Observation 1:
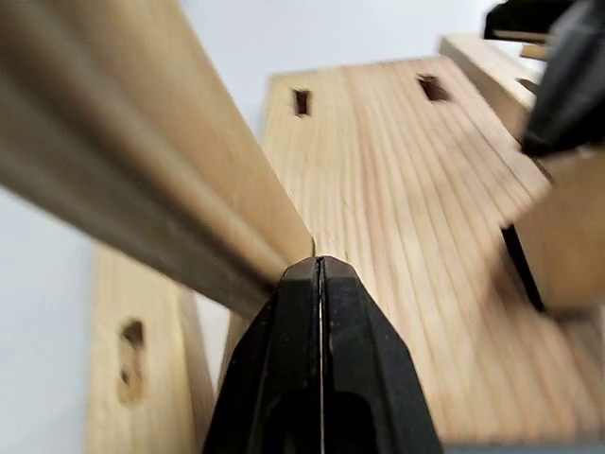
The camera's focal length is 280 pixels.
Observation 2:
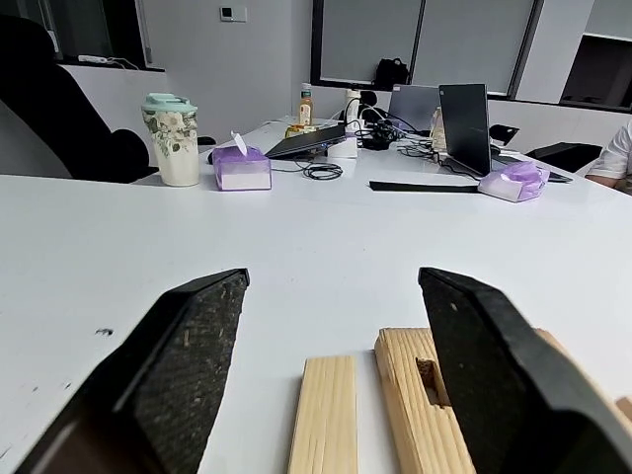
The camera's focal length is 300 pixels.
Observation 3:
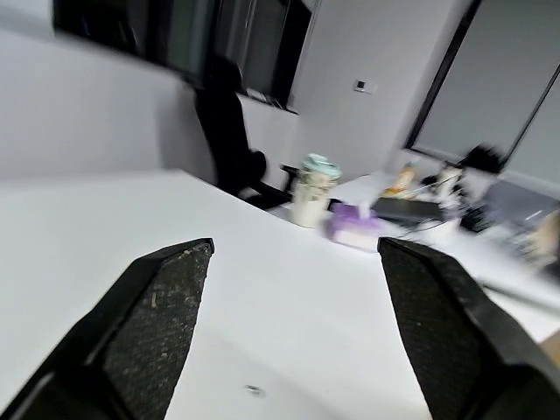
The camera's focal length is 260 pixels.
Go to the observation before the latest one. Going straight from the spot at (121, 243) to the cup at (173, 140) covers 9.6 inches.
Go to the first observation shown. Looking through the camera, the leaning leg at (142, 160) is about 2.0 inches away.
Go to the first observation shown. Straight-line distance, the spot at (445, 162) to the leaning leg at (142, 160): 5.2 inches.
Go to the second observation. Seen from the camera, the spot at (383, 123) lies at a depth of 50.5 inches.
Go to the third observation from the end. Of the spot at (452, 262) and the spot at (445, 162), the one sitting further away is the spot at (445, 162).
